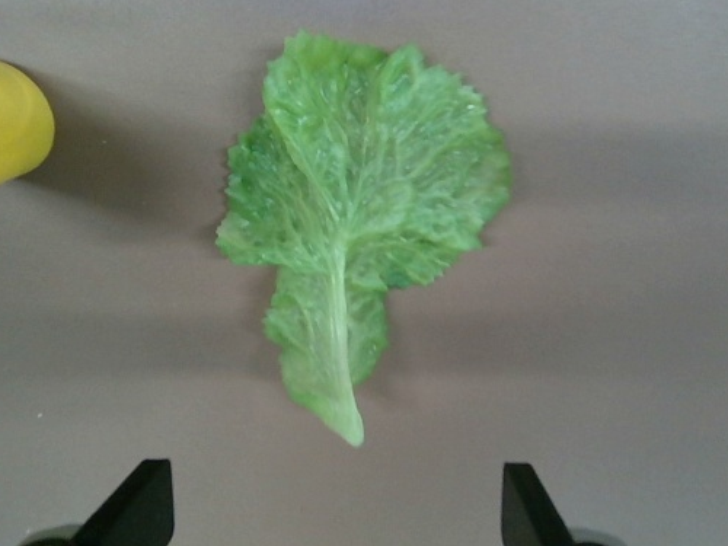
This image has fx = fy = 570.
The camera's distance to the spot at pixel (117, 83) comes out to 23 cm.
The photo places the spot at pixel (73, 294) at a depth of 27 cm.
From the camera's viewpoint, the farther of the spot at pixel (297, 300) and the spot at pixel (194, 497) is the spot at pixel (194, 497).
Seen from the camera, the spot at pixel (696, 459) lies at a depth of 31 cm.
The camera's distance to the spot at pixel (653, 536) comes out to 34 cm.
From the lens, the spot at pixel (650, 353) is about 29 cm away.
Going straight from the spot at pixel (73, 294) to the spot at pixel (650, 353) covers 29 cm.
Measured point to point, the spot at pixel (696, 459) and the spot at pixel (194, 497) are 29 cm apart.
